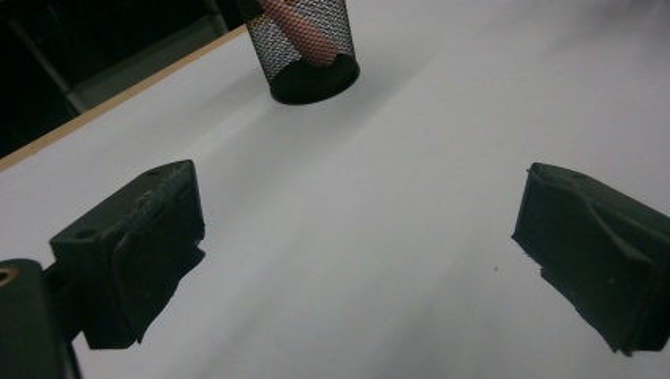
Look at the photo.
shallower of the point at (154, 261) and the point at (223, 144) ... point at (154, 261)
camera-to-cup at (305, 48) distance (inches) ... 10.2
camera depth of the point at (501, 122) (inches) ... 8.5
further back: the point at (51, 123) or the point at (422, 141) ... point at (51, 123)
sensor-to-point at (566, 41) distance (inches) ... 10.5
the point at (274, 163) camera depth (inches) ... 9.3
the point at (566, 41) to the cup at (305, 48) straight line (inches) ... 8.1
